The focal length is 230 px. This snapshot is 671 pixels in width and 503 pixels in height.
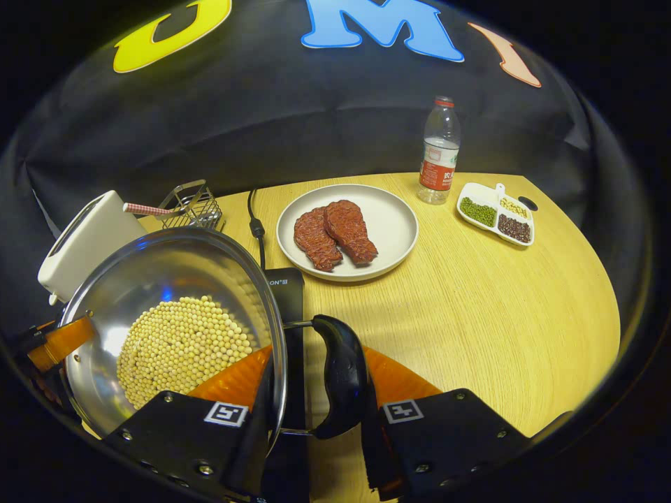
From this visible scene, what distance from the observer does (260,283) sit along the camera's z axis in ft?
0.43

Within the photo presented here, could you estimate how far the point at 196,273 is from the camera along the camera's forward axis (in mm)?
190

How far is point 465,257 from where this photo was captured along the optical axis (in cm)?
29.5

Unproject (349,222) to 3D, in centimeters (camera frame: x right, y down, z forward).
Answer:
(2.1, -4.9, 33.1)

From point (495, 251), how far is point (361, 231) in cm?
22.7

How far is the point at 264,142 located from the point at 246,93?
5.14 inches

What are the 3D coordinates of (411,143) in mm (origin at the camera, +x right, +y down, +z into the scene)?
(175, -270, 423)

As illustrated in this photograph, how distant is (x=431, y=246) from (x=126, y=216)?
47.7 centimetres

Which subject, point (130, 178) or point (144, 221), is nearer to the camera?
point (130, 178)

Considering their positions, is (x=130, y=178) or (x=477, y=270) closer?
(x=477, y=270)

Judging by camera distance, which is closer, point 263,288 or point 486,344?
point 263,288

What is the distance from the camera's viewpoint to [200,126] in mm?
326

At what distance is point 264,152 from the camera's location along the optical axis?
41.0 cm

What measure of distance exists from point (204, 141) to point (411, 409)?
54.1 centimetres

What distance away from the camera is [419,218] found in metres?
0.37

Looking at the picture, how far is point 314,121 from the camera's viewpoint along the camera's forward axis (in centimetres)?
37.1

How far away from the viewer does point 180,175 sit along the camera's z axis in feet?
1.31
